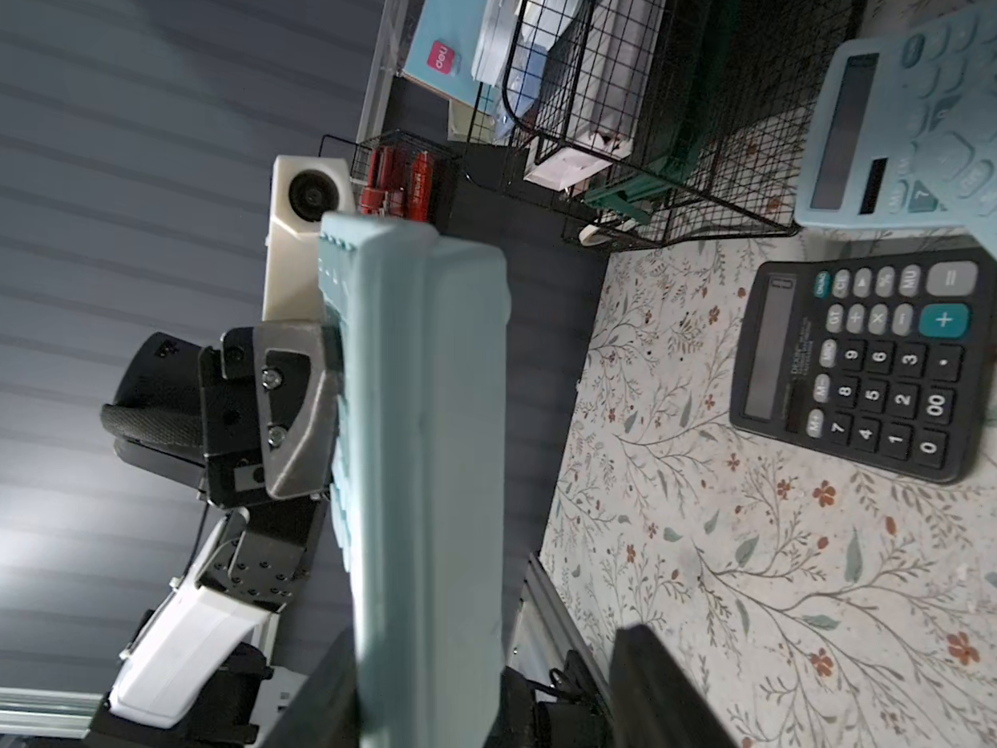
Where should a robot be, right or left of the light blue calculator seen at column 950, row 111, to pull it away from the side edge of the picture it's nearest?
[A] right
[B] left
[B] left
From the point of view of a person staring straight into this camera, is the light blue calculator seen at column 950, row 111 toward their right or left?
[A] right
[B] left
[B] left
In a selfie-style mirrored version of this photo, is the black calculator seen at column 864, row 336 on the right side?
[A] yes
[B] no
[B] no
